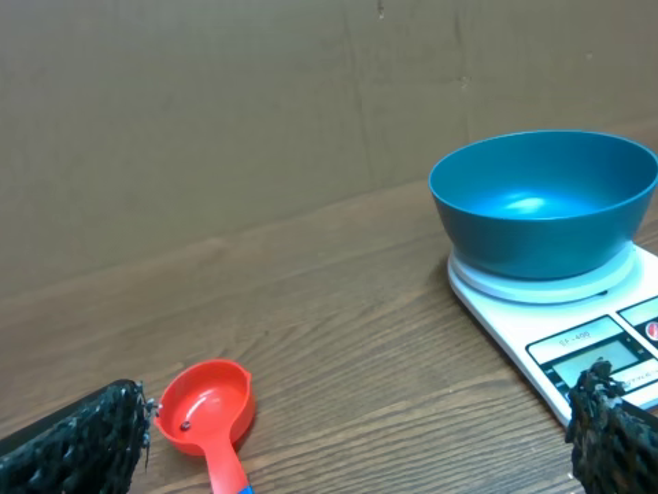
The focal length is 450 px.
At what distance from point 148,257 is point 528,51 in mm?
580

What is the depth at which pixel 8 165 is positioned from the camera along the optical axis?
0.545 m

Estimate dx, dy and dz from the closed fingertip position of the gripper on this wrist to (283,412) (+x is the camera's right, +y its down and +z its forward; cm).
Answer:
(-3.9, 8.4, 22.7)

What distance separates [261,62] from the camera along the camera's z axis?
1.770ft

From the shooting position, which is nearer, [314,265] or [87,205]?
[314,265]

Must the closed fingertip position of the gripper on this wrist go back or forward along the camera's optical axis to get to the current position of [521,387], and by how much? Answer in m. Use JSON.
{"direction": "forward", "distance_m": 0.193}

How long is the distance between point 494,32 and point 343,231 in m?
0.329

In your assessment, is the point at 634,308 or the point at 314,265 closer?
the point at 634,308

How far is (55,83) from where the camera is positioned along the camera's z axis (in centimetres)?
51.6

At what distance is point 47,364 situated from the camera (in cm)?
44.7

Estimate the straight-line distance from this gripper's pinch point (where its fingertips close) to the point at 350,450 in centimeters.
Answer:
20.9

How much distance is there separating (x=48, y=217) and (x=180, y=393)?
14.77 inches

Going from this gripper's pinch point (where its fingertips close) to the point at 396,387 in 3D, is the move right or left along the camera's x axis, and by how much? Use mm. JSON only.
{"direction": "right", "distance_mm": 42}

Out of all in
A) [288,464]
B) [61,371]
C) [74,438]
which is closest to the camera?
[74,438]

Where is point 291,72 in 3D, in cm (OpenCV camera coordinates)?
(-4.5, -21.4, 55.0)

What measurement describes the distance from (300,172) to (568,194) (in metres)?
0.338

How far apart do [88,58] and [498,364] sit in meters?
0.524

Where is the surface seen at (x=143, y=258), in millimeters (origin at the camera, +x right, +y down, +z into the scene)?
(-244, 16, 608)

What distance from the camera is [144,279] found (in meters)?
0.555

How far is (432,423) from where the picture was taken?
0.282 metres

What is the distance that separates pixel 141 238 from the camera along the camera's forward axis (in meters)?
0.608

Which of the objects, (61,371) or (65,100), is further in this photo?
(65,100)

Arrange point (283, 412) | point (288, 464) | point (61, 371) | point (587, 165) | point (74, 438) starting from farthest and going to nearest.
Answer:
1. point (61, 371)
2. point (587, 165)
3. point (283, 412)
4. point (288, 464)
5. point (74, 438)

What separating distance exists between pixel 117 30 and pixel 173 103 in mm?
90

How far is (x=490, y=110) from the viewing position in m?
0.611

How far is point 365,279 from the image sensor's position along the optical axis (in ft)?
1.454

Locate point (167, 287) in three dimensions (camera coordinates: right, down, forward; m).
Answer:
(-0.183, 0.046, 0.524)
